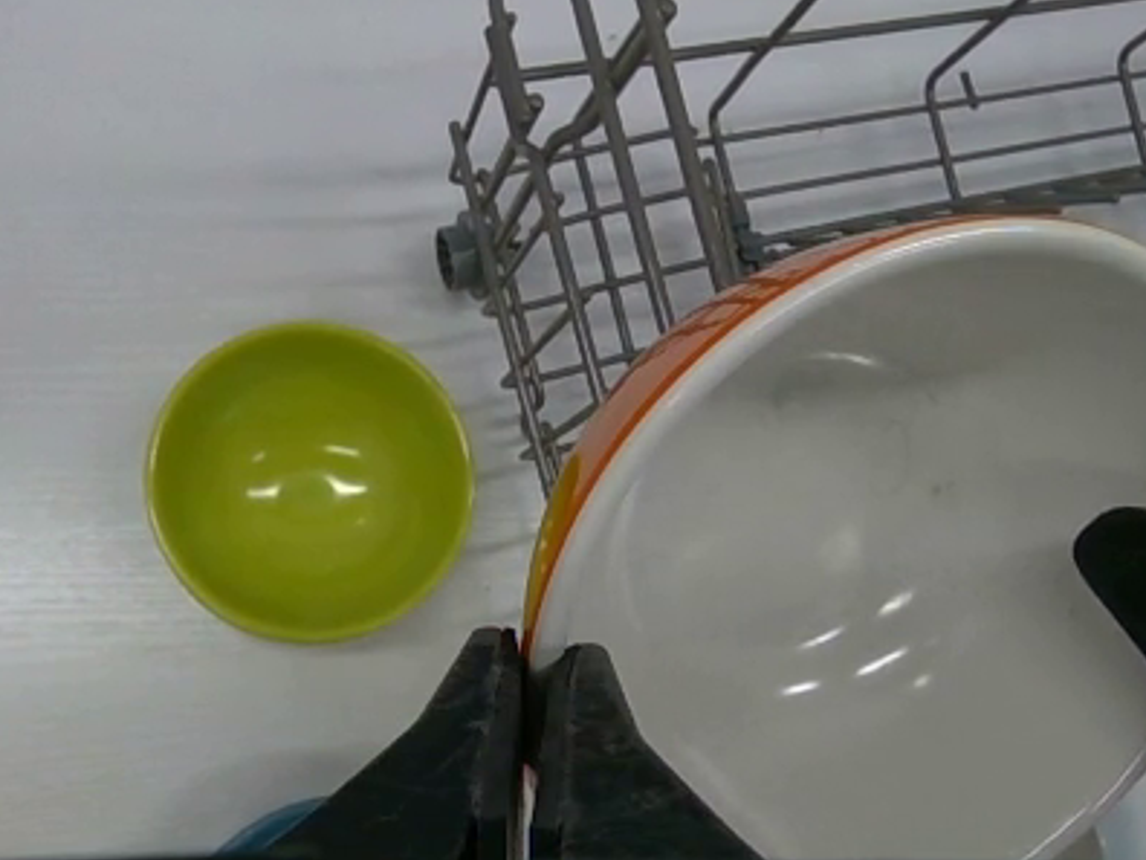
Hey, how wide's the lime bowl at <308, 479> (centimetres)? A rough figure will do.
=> 11
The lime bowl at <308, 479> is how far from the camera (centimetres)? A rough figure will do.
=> 43
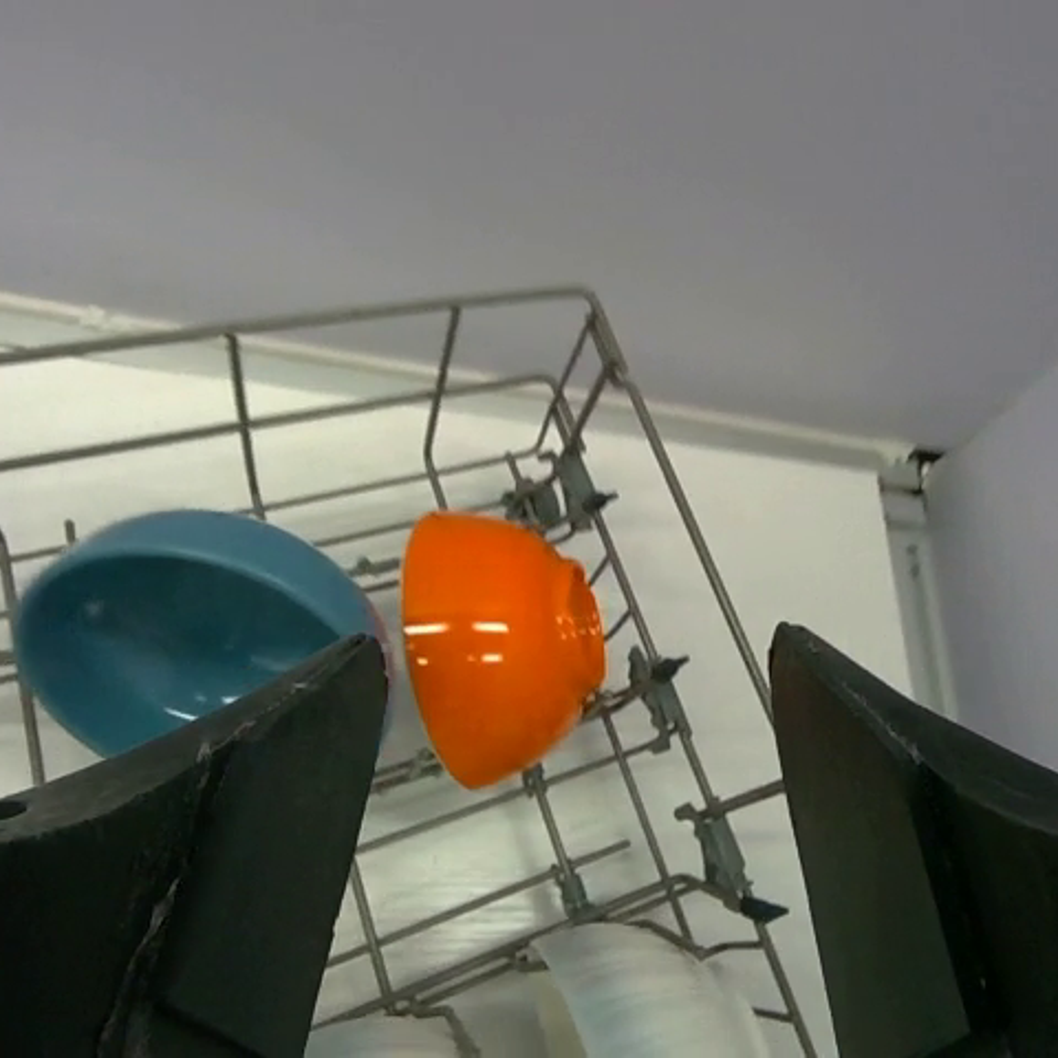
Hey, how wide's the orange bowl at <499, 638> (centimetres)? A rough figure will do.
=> 8
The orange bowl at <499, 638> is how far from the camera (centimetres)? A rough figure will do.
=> 33
